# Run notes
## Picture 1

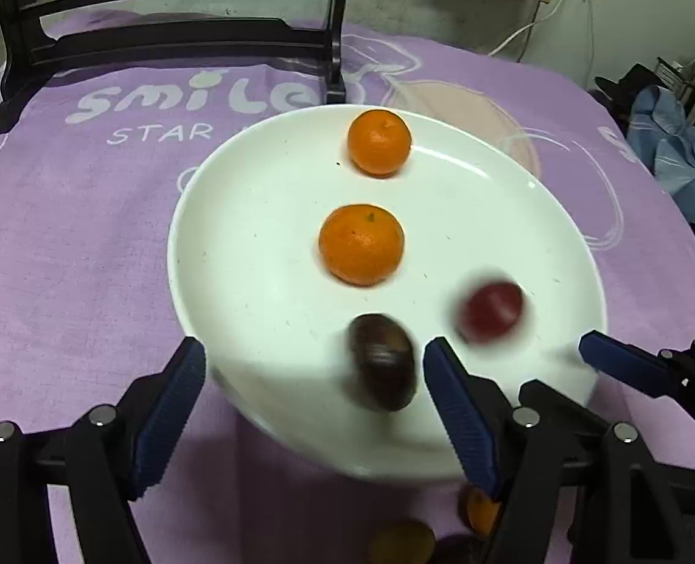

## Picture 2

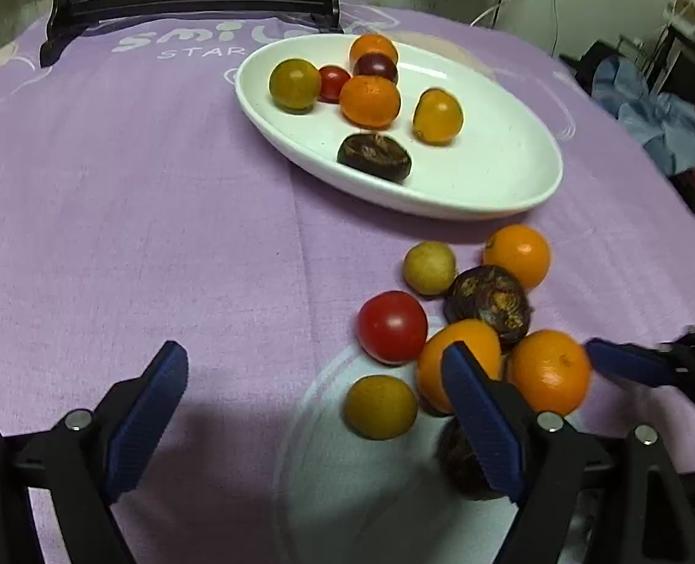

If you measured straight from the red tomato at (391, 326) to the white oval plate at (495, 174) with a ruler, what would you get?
17.2 cm

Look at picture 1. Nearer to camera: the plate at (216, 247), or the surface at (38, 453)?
the surface at (38, 453)

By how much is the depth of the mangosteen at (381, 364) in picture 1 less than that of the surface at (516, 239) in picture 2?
3.9 cm

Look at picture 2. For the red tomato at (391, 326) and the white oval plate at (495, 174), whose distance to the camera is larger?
the white oval plate

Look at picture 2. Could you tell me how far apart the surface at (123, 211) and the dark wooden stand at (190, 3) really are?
33.1 cm

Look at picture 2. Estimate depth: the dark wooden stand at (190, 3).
32.1 cm

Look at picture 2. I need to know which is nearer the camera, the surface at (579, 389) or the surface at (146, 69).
the surface at (579, 389)

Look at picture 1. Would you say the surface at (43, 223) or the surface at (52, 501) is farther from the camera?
the surface at (43, 223)

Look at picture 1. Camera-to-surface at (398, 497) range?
14.8 cm

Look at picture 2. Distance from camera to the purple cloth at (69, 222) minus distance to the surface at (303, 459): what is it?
2.9 cm

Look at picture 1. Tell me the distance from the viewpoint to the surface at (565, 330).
19.7 cm

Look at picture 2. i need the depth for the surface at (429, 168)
24.1 cm

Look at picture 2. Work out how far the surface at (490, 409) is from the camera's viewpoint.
8.6 cm

